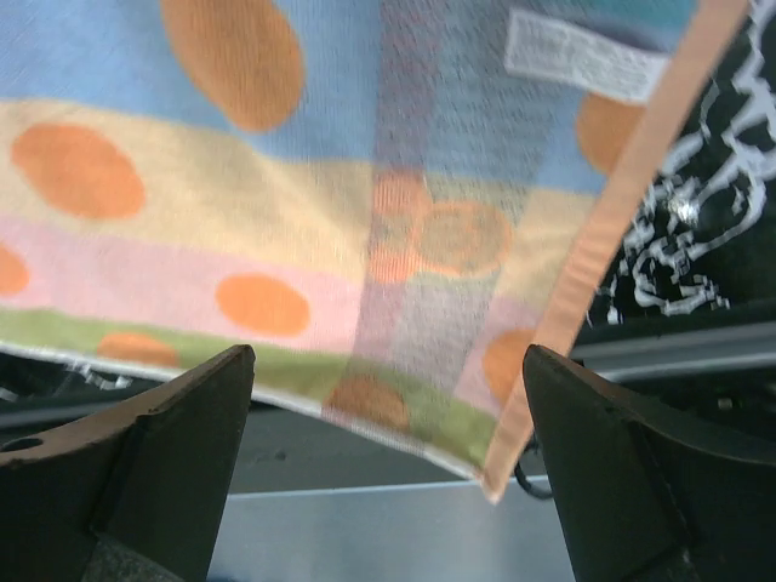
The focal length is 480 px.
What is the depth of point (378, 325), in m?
0.24
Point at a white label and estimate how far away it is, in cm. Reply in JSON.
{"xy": [553, 49], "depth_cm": 14.6}
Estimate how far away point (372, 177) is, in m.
0.18
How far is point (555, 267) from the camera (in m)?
0.20
